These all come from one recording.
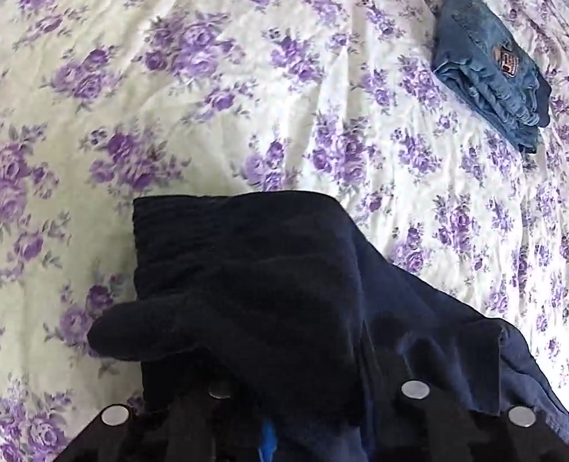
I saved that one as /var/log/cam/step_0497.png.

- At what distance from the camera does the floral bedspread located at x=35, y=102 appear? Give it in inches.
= 7.1
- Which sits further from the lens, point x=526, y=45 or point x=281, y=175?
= point x=526, y=45
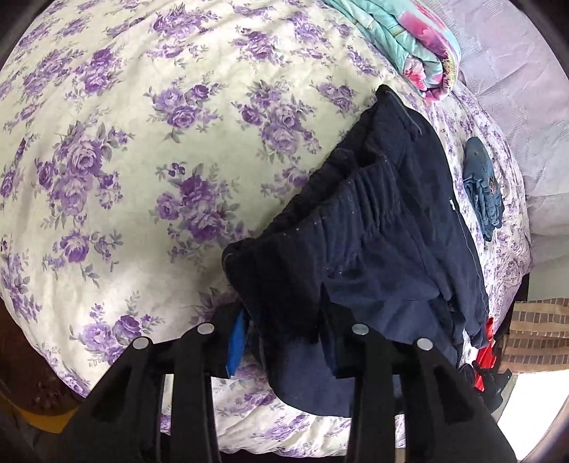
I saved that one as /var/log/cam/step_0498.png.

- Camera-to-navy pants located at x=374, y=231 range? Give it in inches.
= 6.3
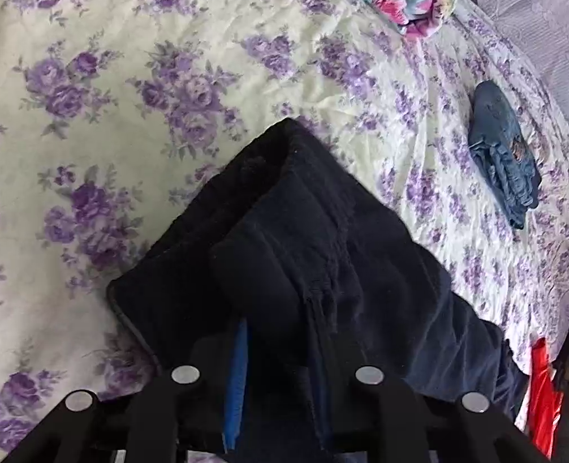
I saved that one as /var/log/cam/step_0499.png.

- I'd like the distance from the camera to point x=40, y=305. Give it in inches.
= 4.7
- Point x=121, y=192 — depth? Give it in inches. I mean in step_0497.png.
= 7.8
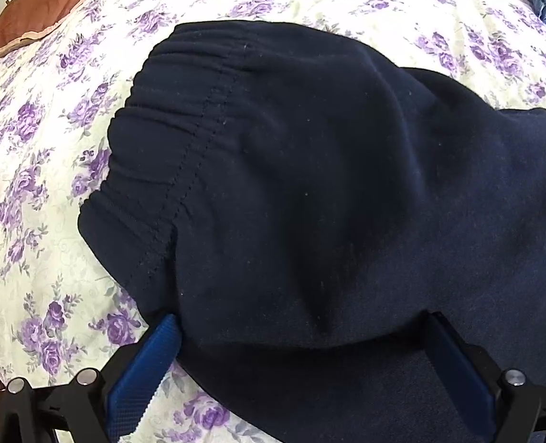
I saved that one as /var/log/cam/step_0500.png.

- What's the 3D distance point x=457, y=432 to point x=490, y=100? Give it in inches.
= 7.9
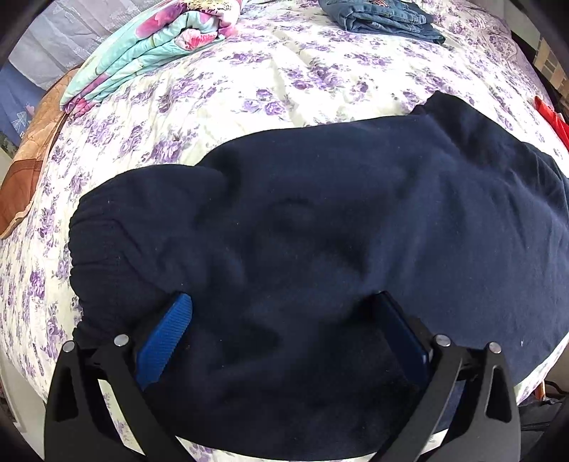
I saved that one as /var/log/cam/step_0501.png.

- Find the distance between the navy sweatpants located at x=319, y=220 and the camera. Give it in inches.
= 4.0
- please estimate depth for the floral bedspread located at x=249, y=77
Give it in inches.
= 7.2
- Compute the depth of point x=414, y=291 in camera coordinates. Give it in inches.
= 3.9
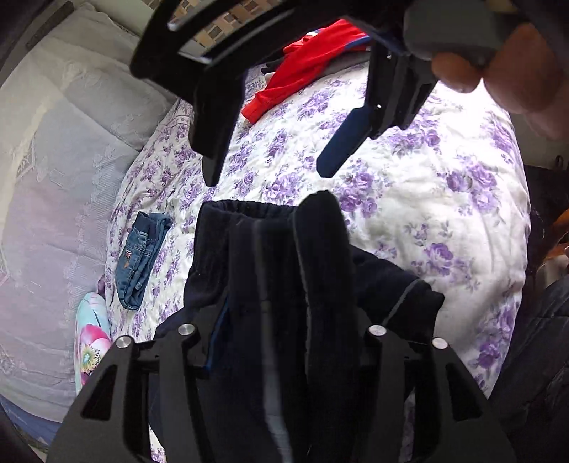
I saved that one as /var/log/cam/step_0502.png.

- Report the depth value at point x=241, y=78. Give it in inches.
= 2.5
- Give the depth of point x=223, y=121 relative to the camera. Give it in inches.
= 3.0
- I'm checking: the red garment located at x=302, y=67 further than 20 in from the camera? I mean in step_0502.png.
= no
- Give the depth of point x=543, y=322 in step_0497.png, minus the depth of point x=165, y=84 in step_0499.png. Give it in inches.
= 9.3
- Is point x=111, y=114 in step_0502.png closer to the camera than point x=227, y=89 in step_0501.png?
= no
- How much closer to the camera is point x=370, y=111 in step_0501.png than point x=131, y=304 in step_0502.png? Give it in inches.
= 10.0
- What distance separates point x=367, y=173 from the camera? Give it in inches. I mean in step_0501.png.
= 4.1
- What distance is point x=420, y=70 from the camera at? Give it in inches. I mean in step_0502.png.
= 2.9
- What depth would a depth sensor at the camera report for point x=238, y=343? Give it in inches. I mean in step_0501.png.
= 3.8
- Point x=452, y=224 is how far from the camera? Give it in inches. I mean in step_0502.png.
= 4.4
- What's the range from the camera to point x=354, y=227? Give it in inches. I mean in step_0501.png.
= 3.9
